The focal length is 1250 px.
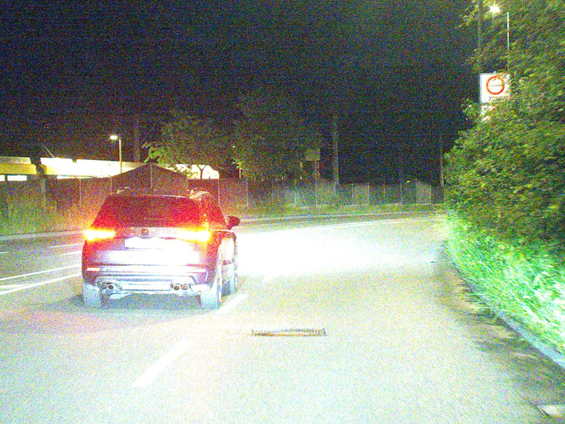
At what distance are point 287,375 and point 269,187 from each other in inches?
2447

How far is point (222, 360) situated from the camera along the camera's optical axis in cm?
1163

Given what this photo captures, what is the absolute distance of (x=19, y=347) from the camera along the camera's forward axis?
1261cm

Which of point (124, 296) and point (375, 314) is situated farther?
point (375, 314)

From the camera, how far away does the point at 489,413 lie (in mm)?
8952

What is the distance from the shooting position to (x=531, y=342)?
42.6 ft

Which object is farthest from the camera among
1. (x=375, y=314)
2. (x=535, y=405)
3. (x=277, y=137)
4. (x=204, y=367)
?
(x=277, y=137)

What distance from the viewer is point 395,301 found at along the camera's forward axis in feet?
59.8

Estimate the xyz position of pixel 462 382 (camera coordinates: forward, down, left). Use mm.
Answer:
(10420, 1410, -1506)

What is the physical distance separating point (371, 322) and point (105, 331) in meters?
3.25

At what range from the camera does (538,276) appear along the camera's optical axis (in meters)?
13.5

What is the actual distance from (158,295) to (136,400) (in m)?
5.86

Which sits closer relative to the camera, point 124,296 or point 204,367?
point 204,367

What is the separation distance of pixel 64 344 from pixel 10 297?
576cm

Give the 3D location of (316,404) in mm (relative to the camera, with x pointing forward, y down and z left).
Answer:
(9236, 1419, -250)

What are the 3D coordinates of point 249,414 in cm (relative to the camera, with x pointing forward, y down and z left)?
(889, 143, 24)

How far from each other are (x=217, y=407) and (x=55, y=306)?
8382 mm

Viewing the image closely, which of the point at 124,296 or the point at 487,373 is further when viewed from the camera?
the point at 124,296

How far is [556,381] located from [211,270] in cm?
580

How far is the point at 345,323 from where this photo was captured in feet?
49.2

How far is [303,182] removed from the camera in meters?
76.1

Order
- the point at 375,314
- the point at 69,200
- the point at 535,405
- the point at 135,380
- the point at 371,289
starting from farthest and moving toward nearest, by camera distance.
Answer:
the point at 69,200 → the point at 371,289 → the point at 375,314 → the point at 135,380 → the point at 535,405

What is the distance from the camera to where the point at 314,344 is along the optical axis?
1281 centimetres
